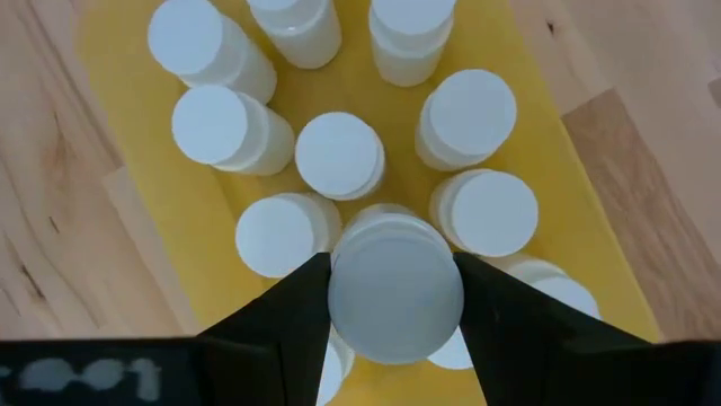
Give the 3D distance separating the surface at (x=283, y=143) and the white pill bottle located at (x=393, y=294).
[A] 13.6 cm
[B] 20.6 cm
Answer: A
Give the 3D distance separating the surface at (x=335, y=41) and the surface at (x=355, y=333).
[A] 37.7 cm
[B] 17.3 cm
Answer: B
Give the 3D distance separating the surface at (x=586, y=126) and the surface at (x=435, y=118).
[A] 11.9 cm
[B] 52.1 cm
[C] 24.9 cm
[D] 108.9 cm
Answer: A
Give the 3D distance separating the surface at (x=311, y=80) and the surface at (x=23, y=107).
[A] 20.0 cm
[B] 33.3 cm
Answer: A
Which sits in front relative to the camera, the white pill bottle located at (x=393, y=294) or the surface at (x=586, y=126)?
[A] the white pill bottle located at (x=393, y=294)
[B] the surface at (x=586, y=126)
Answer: A
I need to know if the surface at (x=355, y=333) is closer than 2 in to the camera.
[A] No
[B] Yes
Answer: A
